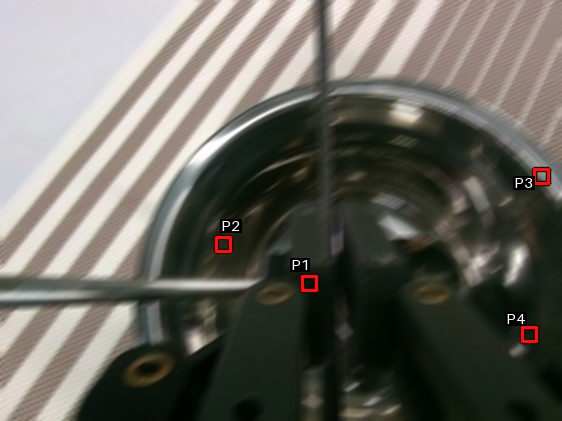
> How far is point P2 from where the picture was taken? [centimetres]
14.7 cm
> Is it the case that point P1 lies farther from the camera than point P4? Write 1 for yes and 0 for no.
0
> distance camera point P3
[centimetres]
10.9 cm
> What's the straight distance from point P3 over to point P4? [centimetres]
4.9 cm
